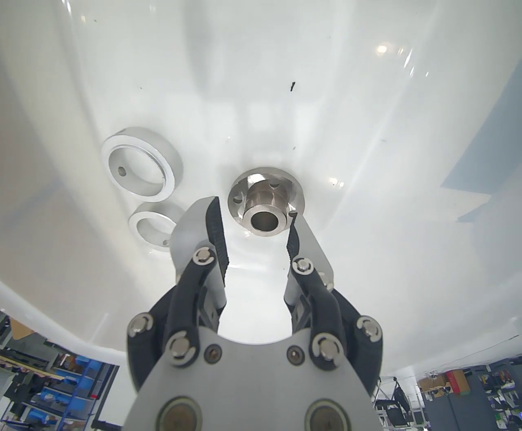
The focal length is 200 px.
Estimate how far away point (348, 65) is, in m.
0.091
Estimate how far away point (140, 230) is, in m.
0.165
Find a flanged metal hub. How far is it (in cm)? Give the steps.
Pixel: (266, 195)
Endpoints: (242, 226), (289, 174)
Apparent size = sqrt((289 - 242)^2 + (226 - 174)^2) = 70 px
True size ≈ 4.6 cm
Distance = focal length * true size / apparent size = 200 * 4.6 / 70 = 13.1 cm
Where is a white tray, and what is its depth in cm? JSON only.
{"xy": [326, 102], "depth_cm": 10.3}
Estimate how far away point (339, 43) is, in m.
0.086
